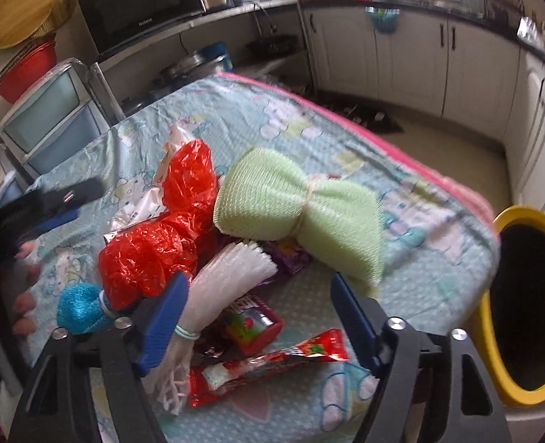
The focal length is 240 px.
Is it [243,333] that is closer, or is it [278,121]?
[243,333]

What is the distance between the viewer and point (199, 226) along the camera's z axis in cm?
15.6

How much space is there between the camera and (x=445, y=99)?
0.92 meters

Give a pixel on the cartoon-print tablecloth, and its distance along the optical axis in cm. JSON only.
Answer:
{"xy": [433, 255], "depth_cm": 16.5}

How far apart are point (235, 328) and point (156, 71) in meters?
1.30

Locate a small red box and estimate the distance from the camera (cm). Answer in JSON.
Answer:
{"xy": [252, 324], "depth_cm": 14.1}

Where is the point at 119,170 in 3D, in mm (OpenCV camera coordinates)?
(-278, -93, 362)

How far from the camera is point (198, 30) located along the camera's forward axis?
98.1 cm

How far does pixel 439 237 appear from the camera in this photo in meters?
0.17

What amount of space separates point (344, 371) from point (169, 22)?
961 mm

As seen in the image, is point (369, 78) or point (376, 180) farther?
point (369, 78)

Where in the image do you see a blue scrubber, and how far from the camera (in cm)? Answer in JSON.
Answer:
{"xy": [82, 309], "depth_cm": 15.2}

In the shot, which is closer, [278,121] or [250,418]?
[250,418]

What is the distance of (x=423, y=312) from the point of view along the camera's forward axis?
14.1 cm

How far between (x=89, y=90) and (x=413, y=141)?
1.51 meters

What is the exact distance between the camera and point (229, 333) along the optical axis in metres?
0.14

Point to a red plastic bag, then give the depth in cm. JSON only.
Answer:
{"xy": [169, 231], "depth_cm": 14.1}

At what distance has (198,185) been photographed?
0.552 feet

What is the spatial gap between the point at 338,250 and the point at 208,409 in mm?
148

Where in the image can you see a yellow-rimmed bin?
[526, 309]

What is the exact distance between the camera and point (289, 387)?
5.17 inches

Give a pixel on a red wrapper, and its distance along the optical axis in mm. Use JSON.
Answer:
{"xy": [274, 363], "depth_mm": 125}

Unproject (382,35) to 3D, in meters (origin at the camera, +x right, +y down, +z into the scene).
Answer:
(0.602, -0.972, 0.869)
